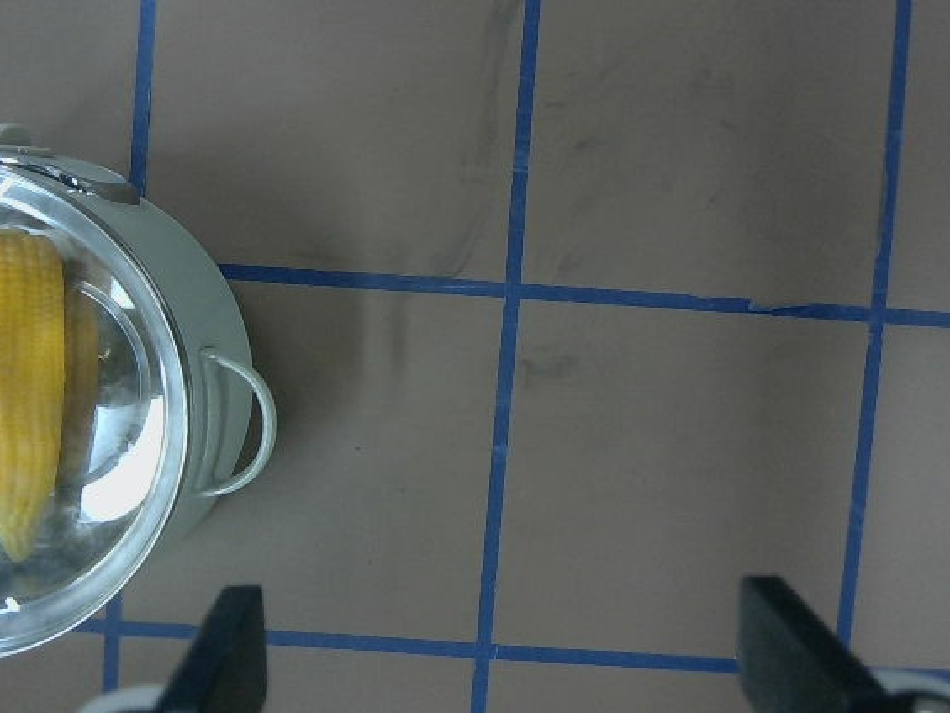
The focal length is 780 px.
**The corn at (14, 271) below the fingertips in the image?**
No.

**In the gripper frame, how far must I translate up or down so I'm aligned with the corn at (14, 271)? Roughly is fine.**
Up: 56 millimeters.

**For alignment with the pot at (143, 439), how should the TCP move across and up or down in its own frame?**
Left: 163 millimeters, down: 30 millimeters.

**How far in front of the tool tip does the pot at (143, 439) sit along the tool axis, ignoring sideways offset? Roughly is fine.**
236 millimeters.

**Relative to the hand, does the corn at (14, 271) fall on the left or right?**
Left.

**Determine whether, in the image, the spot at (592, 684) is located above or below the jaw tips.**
Below.

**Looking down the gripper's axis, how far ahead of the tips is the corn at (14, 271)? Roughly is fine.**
243 millimeters.

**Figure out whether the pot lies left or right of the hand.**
Left.

